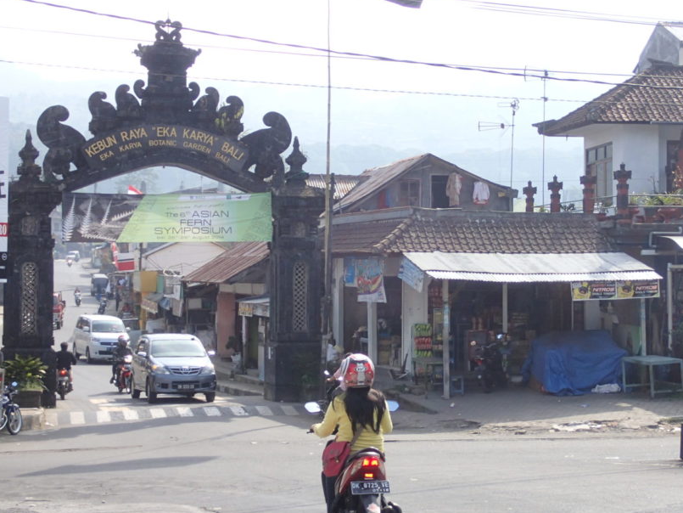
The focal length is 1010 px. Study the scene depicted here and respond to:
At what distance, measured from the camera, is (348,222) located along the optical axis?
29771mm

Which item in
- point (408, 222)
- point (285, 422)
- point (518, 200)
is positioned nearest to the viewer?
point (285, 422)

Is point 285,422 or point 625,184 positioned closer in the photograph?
point 285,422

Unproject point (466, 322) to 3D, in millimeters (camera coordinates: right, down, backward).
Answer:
(3181, 1677, -25610)

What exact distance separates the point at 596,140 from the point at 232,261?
1448 cm

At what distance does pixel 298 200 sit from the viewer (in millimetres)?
23327

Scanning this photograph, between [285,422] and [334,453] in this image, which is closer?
[334,453]

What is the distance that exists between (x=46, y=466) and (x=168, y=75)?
1029cm

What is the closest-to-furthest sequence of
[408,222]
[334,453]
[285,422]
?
[334,453], [285,422], [408,222]

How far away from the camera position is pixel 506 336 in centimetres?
2408

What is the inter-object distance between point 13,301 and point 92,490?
395 inches

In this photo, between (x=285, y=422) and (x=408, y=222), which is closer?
(x=285, y=422)

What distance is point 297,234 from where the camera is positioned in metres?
23.5

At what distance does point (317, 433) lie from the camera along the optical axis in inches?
343

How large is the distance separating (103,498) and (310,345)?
1195cm

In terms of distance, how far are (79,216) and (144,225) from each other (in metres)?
1.64

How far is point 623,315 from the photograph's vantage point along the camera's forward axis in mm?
25385

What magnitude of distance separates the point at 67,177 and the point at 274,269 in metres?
5.05

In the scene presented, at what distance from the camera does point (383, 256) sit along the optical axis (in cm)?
2357

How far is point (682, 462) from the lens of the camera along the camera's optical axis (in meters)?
13.5

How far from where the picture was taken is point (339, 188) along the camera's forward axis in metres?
51.8

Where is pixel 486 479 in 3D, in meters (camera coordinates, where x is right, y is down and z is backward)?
(1.79, 2.75, -12.36)

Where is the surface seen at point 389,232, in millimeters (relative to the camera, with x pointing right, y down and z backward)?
(1185, -591, -24651)
